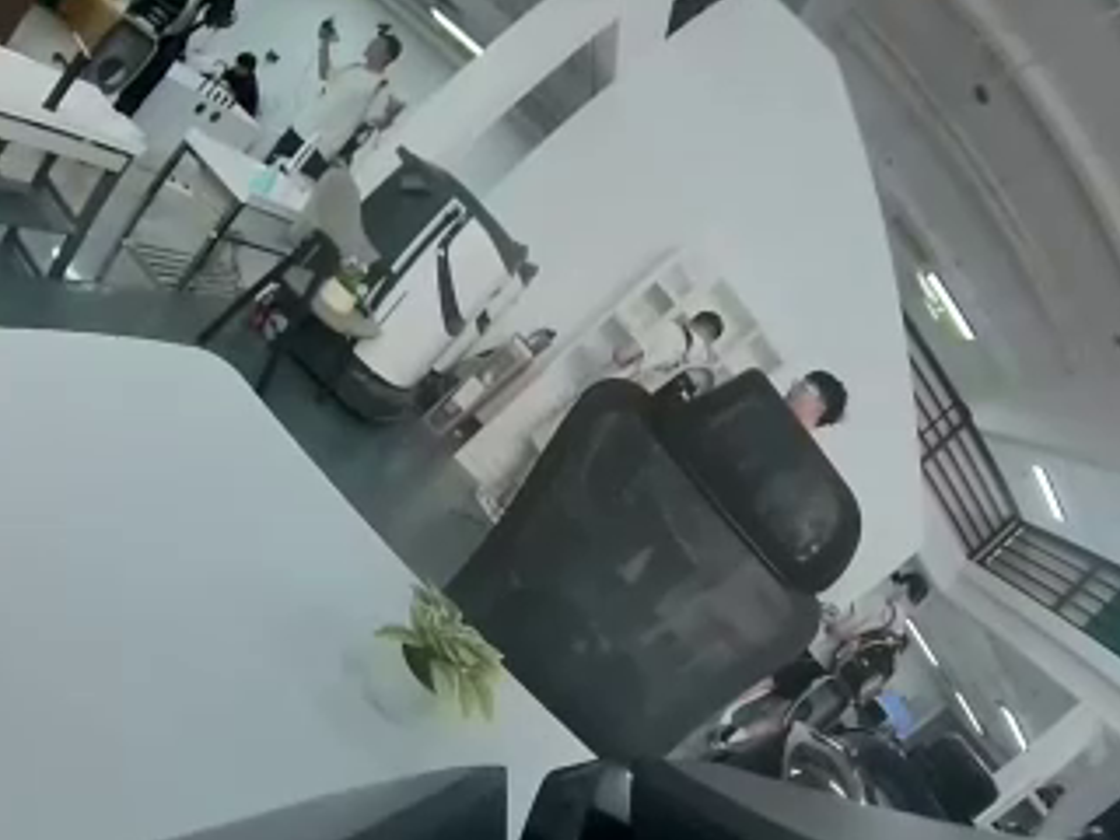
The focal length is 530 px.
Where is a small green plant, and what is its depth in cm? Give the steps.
Location: (442, 649)
Endpoints: (411, 616), (492, 703)
Span in the image = sqrt((492 - 411)^2 + (703 - 616)^2) = 119 px
Physical span: about 7.4 cm
Depth = focal length * physical span / span in the image = 530 * 7.4 / 119 = 33.0 cm
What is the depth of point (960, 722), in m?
5.169
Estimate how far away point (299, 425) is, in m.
1.906
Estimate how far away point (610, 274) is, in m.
3.193
